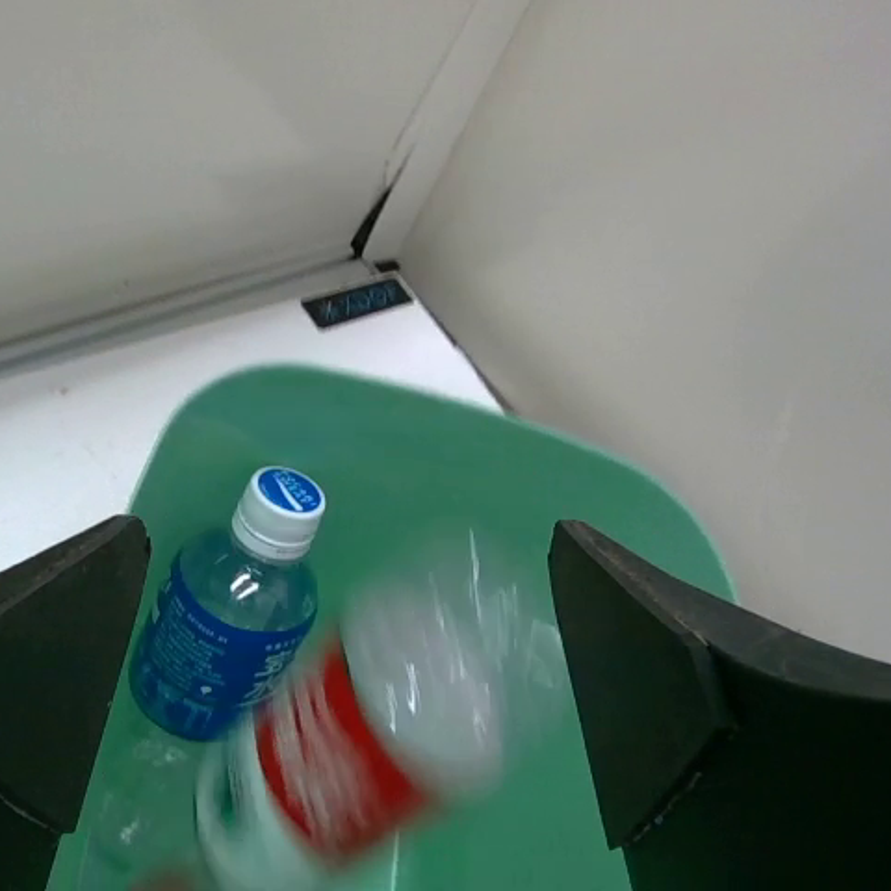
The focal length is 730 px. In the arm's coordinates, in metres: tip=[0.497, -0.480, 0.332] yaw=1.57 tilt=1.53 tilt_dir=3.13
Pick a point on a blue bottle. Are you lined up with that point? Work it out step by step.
Blue bottle: at (221, 622)
Where the gripper would land if lowered vertically: (133, 806)
Offset right in the image ≈ -0.001 m
Offset up in the image ≈ 0.027 m
Image right, in the arm's axes = (cos(yaw), sin(yaw)) = (cos(1.57), sin(1.57)) = (0.001, 1.000)
Image up, in the arm's axes = (-sin(yaw), cos(yaw)) = (-1.000, 0.001)
Move = offset right * image right + offset up * image up = -0.001 * (0.001, 1.000) + 0.027 * (-1.000, 0.001) = (-0.027, -0.001) m
Target = tip + move = (0.497, -0.480) + (-0.027, -0.001) = (0.470, -0.481) m
Length of the move = sqrt((-0.027)^2 + (-0.001)^2) = 0.027 m
Lined up (within 0.02 m)? 0.027 >= 0.02, so no
